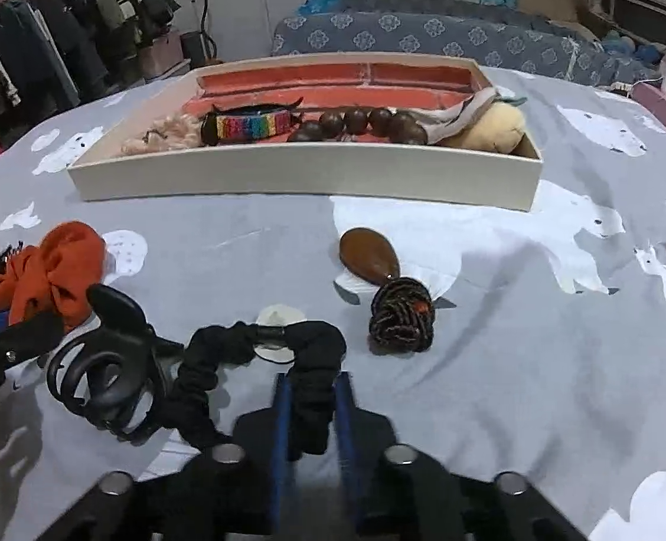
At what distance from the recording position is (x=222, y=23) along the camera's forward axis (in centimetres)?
271.7

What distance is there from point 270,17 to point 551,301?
3.518m

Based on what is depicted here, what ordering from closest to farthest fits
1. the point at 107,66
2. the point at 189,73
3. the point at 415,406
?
the point at 415,406 → the point at 189,73 → the point at 107,66

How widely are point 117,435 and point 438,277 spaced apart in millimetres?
151

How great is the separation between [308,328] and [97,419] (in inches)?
3.33

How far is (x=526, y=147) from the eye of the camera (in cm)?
18.8

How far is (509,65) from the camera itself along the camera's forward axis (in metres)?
1.216

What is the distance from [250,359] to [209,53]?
3395mm

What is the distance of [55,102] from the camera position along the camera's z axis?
1.229m

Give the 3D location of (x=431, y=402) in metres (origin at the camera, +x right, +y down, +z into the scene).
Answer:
(0.035, 0.046, 0.120)

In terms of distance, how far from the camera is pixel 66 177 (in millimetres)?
287

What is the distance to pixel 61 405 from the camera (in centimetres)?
12.1

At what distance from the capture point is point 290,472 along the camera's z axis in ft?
0.343

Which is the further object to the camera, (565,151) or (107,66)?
(107,66)

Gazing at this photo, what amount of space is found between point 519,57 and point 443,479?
1644mm

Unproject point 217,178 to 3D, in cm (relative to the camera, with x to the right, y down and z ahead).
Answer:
(-7.1, -5.8, 21.5)

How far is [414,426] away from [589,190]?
21.1cm

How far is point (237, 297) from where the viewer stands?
0.163m

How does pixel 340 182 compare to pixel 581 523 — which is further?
pixel 340 182

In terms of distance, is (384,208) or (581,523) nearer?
(581,523)

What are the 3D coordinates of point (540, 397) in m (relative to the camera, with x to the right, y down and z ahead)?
(0.079, 0.046, 0.115)

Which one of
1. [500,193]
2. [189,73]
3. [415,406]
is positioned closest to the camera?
[415,406]

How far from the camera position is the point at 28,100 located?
3.601ft
